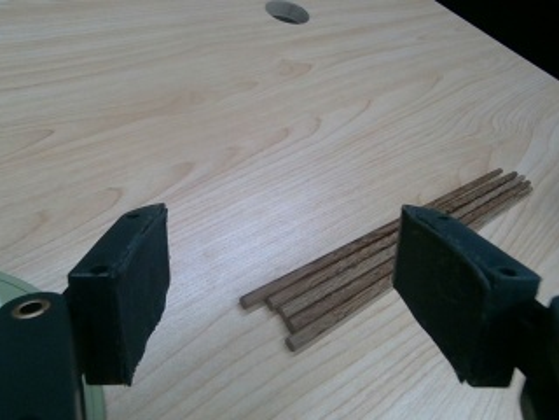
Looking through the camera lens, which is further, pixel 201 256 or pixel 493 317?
pixel 201 256

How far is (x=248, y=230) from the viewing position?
0.23 m

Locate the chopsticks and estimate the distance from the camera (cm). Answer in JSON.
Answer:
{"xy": [364, 270], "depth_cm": 22.5}

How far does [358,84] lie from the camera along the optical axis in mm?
356

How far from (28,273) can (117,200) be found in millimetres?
61

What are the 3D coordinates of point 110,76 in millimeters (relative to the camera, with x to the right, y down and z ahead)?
(-128, -101, 275)

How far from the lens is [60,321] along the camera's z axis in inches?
2.39

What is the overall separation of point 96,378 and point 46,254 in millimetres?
140

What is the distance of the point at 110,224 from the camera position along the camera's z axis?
20.3 cm

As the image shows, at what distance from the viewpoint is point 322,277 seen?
21.4cm

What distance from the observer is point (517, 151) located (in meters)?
0.36

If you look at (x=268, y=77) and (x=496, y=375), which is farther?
(x=268, y=77)

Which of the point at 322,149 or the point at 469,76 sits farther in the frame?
the point at 469,76

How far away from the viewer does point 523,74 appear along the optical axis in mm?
464

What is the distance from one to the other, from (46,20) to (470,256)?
358 millimetres

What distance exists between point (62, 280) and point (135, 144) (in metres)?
0.10

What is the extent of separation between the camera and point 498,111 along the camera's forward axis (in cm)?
39.4

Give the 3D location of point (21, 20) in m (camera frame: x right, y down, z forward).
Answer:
(-0.209, -0.154, 0.287)
